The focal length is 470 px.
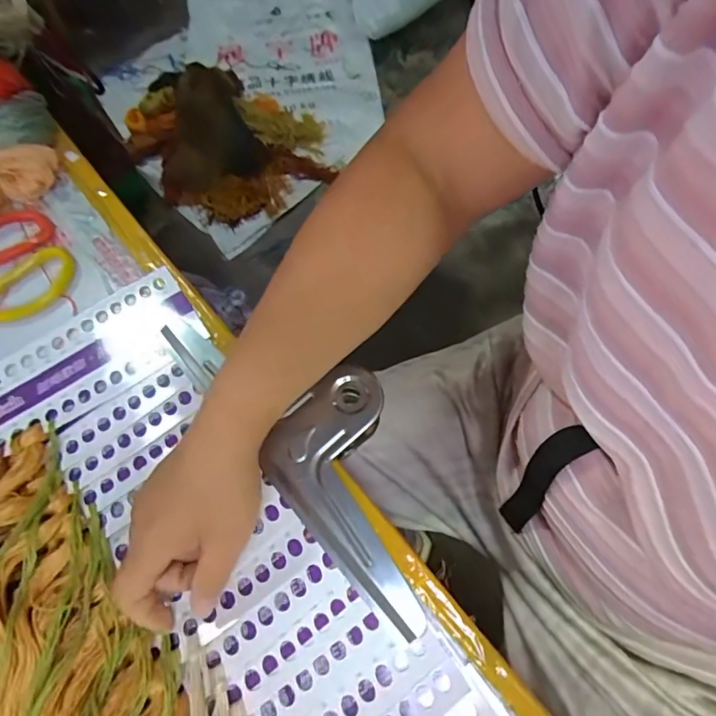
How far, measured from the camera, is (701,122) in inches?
6.89

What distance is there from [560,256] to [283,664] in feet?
1.02

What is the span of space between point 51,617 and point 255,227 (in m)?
0.96

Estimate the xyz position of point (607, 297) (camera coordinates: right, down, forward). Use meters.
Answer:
(0.128, -0.031, 0.240)

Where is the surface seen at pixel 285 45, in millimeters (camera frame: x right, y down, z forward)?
(-213, -922, 1392)

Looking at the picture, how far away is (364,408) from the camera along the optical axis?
354 millimetres

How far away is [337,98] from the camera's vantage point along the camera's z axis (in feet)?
4.20

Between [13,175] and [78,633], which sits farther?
[13,175]

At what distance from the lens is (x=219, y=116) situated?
46.77 inches

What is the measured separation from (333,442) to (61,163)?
385 mm

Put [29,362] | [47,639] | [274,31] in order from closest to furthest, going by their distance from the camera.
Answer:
[47,639], [29,362], [274,31]

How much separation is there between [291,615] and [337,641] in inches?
1.36

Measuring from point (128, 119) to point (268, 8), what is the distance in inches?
22.01

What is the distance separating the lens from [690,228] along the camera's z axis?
0.625 feet

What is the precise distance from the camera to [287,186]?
1184mm

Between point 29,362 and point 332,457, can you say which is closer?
point 332,457

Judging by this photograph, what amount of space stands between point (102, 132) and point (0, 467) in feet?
2.01

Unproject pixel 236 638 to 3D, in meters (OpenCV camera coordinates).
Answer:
(-0.080, 0.184, 0.308)

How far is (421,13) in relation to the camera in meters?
1.31

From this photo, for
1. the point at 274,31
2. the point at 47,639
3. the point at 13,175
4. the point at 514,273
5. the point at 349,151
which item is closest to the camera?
the point at 47,639

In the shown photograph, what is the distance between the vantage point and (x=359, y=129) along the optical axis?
4.187 feet

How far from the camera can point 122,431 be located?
1.189 ft

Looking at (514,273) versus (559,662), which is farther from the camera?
(514,273)
